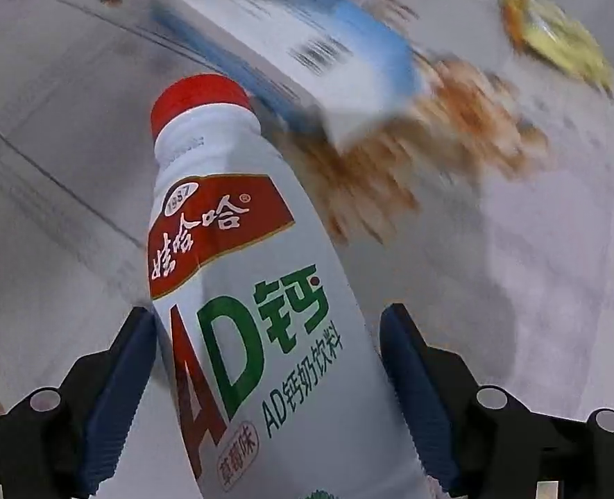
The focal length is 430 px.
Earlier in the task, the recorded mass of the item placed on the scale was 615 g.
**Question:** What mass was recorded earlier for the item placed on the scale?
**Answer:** The recorded mass was 615 g.

**Question:** Not the pixel distance, the real one: how far is the surface at (x=524, y=34) from the blue-and-white carton at (x=288, y=26)? Use centimeters. Format: JSON
**Answer:** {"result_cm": 17.6}

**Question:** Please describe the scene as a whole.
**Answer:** A white bottle with a red cap and red and green Chinese lettering lies between the two dark fingers of a gripper. Behind it, on a pale grey surface, are a blurred blue-and-white box and some brownish-orange patches. A yellowish item is partly visible in the top right corner.

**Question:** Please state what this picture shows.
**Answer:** The picture shows a white drink bottle with a red cap between two dark gripper fingers, with a blue-and-white box and other blurred items behind it.

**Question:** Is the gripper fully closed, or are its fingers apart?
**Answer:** The gripper's fingers are apart, with one on either side of the bottle.

